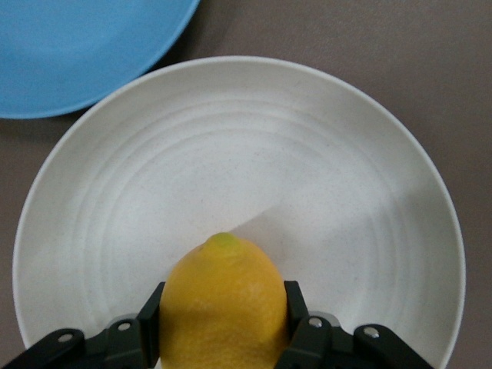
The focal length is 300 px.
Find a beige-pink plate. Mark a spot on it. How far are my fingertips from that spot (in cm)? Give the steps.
Where the fingertips would meet: at (228, 294), depth ≈ 16.4 cm
Beige-pink plate: at (231, 154), depth ≈ 16.4 cm
Ahead = object depth − fingertip depth = 16.4 − 16.4 = 0.0 cm
Right of the fingertips ≈ 0.2 cm
Down from the fingertips ≈ -7.7 cm
Distance = √(ahead² + right² + down²) = √(0.0² + 0.2² + (-7.7)²) = 7.7 cm
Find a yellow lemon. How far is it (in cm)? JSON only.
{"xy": [222, 304], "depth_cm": 11.4}
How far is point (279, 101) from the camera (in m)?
0.148
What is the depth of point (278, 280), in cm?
13.2
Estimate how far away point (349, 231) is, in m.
0.167
